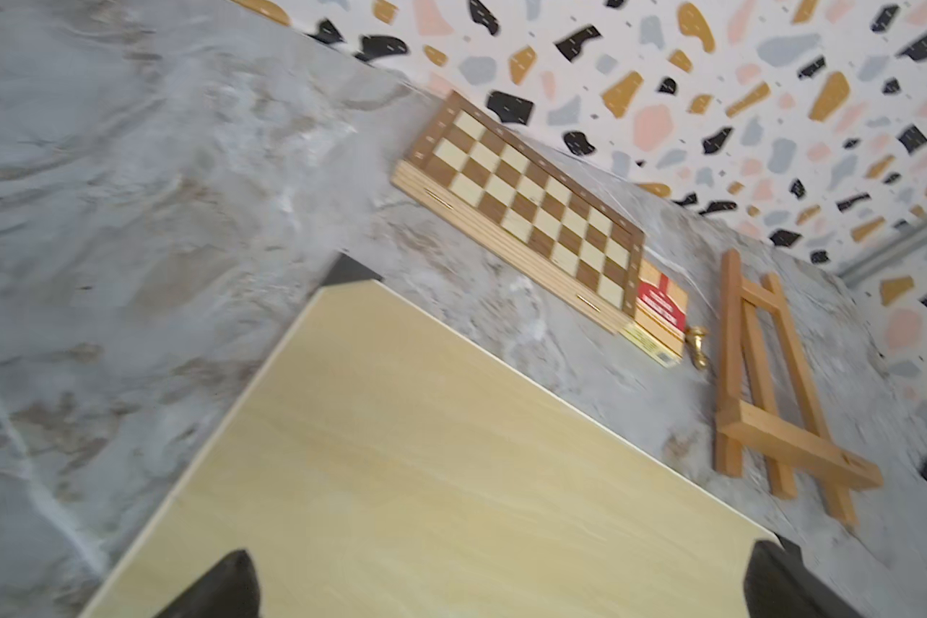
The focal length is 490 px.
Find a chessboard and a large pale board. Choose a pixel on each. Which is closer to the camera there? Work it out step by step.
Chessboard: at (473, 170), depth ≈ 42.2 cm
Large pale board: at (487, 561), depth ≈ 29.4 cm
Compare the depths: 29.4 < 42.2
Closer to the camera: large pale board
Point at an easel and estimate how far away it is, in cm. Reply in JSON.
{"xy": [752, 426], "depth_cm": 41.7}
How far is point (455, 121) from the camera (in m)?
0.441
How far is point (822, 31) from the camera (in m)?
0.512
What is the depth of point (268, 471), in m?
0.260
